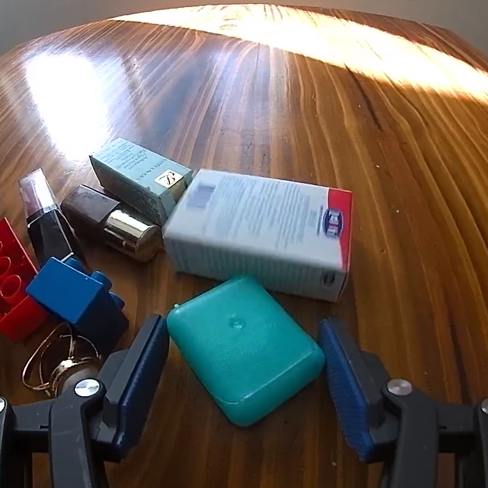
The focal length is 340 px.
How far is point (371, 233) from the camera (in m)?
0.163
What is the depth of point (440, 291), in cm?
13.8
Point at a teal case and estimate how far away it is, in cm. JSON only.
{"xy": [246, 350], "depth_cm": 10.5}
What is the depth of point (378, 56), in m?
0.334
